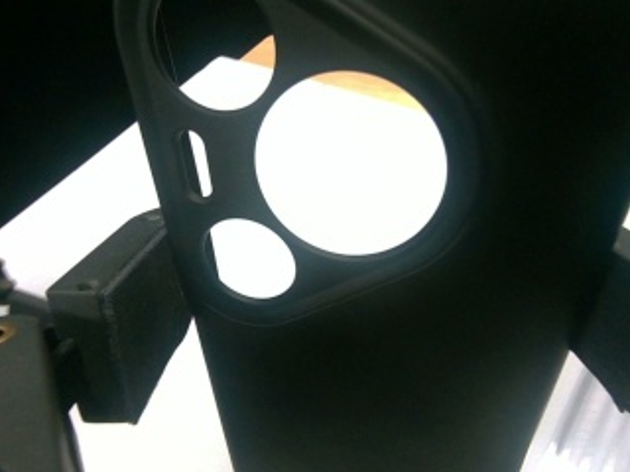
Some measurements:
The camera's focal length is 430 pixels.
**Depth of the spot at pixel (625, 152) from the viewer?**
The z-distance from the camera to the spot at pixel (625, 152) is 64 millimetres.

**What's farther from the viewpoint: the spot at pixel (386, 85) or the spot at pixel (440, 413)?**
When the spot at pixel (386, 85) and the spot at pixel (440, 413) are compared by camera distance, the farther is the spot at pixel (386, 85).

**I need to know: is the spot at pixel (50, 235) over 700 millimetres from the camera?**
No

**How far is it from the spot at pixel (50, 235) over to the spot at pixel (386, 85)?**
distance from the spot at pixel (50, 235) to the spot at pixel (386, 85) is roughly 417 millimetres

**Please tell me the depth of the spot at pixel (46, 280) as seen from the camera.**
The picture puts the spot at pixel (46, 280) at a depth of 439 millimetres.

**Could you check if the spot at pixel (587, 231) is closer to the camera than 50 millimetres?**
No

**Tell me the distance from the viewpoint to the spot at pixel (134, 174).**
The camera is separated from the spot at pixel (134, 174) by 504 millimetres.

